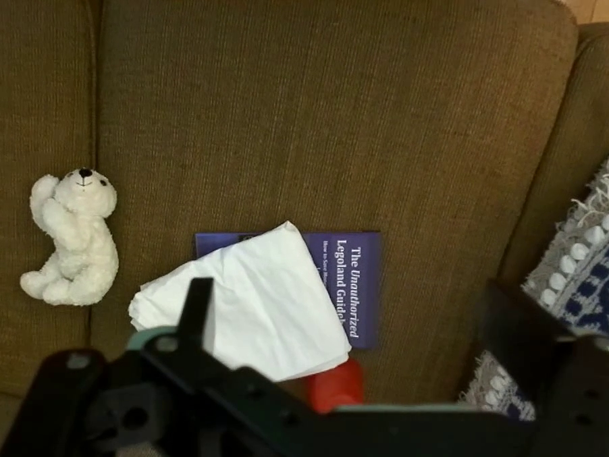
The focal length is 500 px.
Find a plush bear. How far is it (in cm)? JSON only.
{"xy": [83, 250], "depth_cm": 60.6}
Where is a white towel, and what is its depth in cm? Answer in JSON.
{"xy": [282, 298], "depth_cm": 60.9}
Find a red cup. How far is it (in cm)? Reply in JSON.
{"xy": [338, 387], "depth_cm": 62.3}
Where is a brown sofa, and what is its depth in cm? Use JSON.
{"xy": [323, 121], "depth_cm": 57.2}
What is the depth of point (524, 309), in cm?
13.5
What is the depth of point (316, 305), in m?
0.61
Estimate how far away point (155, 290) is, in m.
0.60
